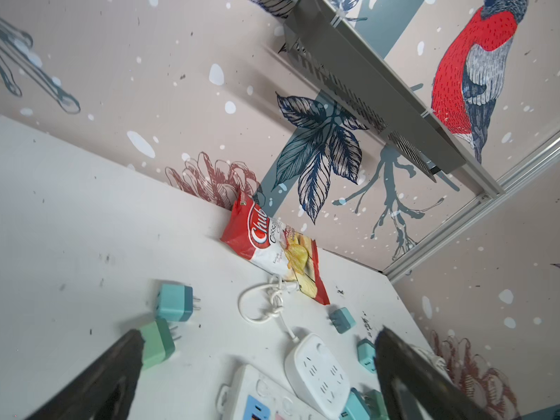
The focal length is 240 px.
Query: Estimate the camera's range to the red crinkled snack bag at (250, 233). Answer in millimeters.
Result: 475
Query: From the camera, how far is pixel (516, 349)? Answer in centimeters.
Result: 65.8
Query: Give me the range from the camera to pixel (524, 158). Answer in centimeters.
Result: 75.3
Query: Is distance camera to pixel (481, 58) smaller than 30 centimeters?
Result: No
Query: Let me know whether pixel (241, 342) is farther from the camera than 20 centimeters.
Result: Yes
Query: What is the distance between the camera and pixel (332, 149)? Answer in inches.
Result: 23.6
